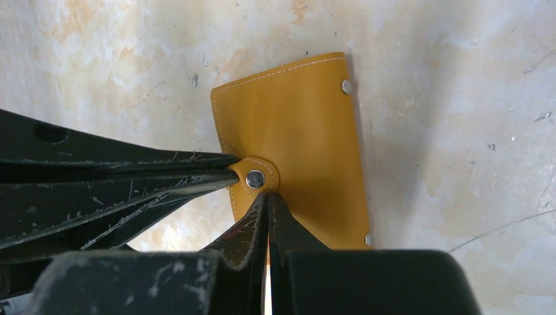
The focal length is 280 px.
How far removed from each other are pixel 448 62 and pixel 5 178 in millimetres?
163

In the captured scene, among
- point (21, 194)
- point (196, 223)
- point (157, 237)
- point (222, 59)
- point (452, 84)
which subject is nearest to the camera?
point (21, 194)

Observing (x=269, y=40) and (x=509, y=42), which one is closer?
(x=509, y=42)

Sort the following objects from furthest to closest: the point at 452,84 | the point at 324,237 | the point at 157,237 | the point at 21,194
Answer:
the point at 157,237, the point at 324,237, the point at 452,84, the point at 21,194

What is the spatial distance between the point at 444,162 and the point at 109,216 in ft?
0.49

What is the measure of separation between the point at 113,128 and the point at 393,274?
27.6cm

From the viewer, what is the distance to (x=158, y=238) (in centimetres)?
24.7

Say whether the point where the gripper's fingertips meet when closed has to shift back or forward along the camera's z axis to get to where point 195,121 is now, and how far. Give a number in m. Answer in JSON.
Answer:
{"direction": "forward", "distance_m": 0.045}

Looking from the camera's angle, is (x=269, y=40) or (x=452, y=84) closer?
(x=452, y=84)

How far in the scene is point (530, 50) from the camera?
9.8cm

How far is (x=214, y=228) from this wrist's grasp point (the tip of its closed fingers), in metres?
0.08

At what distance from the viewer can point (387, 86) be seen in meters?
0.12

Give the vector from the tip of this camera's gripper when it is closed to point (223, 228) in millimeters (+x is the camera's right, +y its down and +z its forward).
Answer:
(-34, 28, 51)

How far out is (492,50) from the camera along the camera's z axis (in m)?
0.10

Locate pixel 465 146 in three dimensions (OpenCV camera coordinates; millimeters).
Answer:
(76, -5, 114)

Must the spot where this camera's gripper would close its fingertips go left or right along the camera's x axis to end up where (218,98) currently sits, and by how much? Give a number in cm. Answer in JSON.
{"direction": "left", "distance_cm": 2.9}

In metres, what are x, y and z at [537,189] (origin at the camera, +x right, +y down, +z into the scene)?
(0.096, 0.011, 0.104)

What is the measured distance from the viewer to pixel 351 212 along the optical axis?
0.436 feet

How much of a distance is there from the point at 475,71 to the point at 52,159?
0.518ft

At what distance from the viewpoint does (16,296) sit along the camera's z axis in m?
0.11

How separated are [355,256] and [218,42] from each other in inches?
6.58

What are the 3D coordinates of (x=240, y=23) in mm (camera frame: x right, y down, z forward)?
(-21, -77, 160)

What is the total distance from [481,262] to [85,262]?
142 mm

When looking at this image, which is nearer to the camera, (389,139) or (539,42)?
(539,42)

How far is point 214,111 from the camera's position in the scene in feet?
0.52

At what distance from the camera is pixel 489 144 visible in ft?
0.36

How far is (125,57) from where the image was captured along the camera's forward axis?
22.3 centimetres
